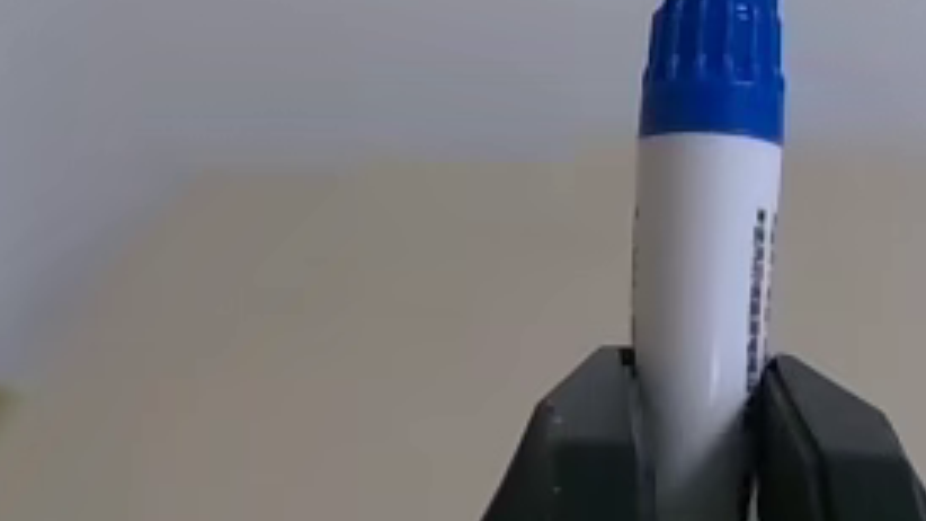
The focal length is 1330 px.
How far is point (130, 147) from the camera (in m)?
1.157
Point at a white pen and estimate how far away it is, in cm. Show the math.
Location: (714, 86)
Edges: (638, 371), (759, 377)
Span in the image = √((759 - 638)² + (377 - 371)²) = 121 px
Real span ≈ 1.1 cm
Distance = focal length · real span / span in the image = 1330 · 1.1 / 121 = 12.1 cm
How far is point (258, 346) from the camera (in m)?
0.704
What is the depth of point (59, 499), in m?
0.580
